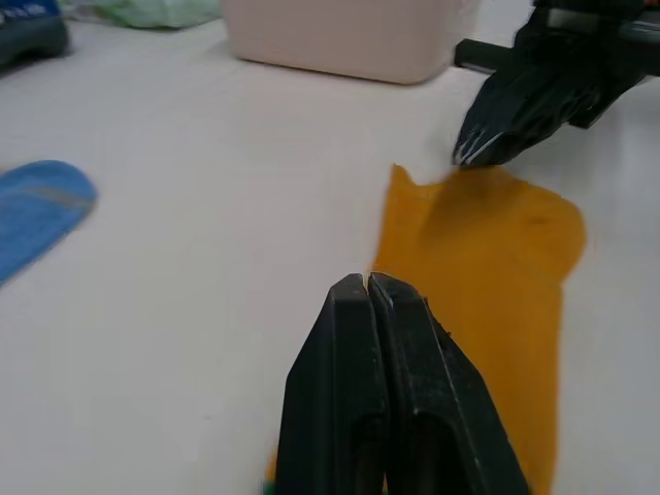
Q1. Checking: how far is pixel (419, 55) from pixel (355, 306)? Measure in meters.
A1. ~0.303 metres

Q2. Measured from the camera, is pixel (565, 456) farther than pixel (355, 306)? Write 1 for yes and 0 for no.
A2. 1

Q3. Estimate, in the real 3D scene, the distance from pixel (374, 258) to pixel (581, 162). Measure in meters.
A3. ~0.137 metres

